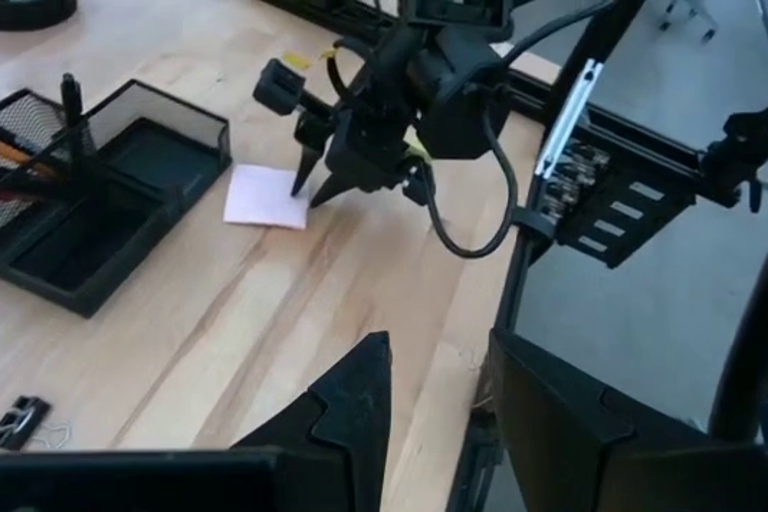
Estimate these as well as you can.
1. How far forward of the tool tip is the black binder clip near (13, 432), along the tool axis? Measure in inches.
5.6
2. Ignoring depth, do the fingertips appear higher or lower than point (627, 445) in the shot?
higher
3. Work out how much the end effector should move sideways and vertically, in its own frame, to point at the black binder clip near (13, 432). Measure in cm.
left 25.2; down 14.5
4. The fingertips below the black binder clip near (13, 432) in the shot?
no
